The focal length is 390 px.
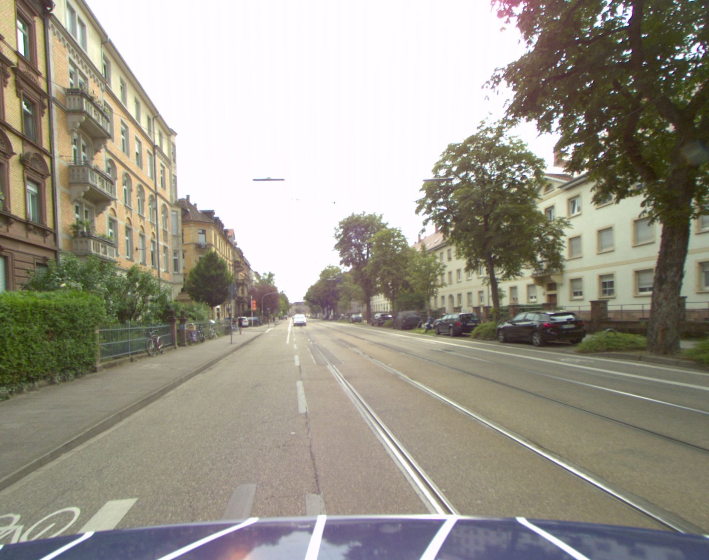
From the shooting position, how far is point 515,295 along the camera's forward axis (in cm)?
3772

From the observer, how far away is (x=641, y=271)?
24.7 metres

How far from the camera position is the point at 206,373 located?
1180cm

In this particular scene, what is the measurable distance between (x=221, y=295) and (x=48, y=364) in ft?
111

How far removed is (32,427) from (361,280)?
48.6 metres

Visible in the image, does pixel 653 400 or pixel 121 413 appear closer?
pixel 121 413

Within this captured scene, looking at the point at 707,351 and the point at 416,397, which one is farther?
the point at 707,351

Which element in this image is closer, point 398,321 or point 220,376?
point 220,376

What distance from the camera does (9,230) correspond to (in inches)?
595

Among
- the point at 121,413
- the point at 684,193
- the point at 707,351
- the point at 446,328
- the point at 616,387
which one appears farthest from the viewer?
the point at 446,328

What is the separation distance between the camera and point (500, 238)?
19.7 metres

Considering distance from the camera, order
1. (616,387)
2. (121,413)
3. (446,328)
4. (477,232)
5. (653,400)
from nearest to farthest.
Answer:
1. (121,413)
2. (653,400)
3. (616,387)
4. (477,232)
5. (446,328)

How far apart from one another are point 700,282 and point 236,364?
75.8 feet

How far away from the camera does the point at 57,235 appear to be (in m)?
18.3

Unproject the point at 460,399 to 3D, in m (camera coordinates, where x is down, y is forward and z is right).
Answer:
(2.19, 7.03, 1.90)

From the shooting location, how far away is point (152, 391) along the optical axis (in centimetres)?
830

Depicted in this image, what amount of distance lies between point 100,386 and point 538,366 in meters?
11.5

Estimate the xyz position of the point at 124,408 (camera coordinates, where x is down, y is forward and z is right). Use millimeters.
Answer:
(2393, 6669, -4306)

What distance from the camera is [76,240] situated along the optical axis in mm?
19435

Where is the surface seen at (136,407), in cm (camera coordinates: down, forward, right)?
(238, 676, -412)

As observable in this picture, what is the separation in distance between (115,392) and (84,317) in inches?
102

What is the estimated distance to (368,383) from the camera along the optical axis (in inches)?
351

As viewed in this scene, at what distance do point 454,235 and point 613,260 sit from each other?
11178mm
